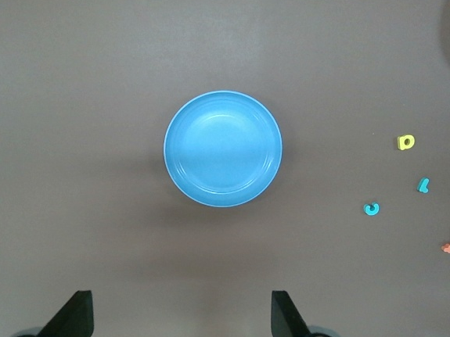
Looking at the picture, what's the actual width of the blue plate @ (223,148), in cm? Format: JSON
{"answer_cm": 19.7}
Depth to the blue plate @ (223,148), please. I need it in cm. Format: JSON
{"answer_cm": 52.2}
